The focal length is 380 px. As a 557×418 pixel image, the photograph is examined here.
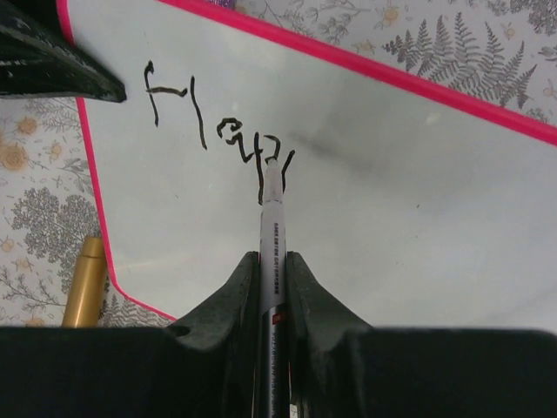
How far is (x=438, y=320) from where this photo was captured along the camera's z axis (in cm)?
24.3

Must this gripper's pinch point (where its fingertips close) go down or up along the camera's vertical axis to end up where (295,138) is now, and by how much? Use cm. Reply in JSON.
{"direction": "up", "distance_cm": 5.5}

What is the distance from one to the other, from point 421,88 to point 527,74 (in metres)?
0.322

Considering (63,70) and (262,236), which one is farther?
(63,70)

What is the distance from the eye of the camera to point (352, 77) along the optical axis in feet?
0.529

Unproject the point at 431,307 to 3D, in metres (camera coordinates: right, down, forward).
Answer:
(0.097, 0.063, 0.238)

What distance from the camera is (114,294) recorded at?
398mm

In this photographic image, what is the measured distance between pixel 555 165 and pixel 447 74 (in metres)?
0.277

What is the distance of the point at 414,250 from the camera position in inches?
8.33

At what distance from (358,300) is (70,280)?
0.315 meters

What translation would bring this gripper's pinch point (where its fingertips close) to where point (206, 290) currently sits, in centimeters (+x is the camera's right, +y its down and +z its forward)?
(-5.9, 4.9, 16.8)

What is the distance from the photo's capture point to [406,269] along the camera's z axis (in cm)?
22.4

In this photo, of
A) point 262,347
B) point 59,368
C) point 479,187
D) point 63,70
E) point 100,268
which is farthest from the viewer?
point 100,268

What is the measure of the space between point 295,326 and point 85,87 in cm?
18.6

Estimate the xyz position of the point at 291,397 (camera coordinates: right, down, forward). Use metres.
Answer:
(0.003, 0.048, 0.096)

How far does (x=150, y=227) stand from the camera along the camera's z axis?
28.3 cm

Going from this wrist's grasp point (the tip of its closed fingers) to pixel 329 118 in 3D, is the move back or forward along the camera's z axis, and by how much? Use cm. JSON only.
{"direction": "forward", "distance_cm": 2.9}

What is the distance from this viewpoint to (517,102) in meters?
0.389

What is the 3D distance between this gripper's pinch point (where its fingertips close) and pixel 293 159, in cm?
7.0

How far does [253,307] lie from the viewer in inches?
3.74

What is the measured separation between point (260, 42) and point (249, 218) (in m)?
0.110

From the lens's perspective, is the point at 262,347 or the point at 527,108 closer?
the point at 262,347

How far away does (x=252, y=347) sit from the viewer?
0.096 meters

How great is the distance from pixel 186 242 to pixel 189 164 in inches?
2.97

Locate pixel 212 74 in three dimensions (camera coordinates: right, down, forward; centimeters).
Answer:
(-3.2, -6.5, 18.3)

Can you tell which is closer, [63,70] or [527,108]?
[63,70]

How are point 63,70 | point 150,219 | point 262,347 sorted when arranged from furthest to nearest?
point 150,219
point 63,70
point 262,347
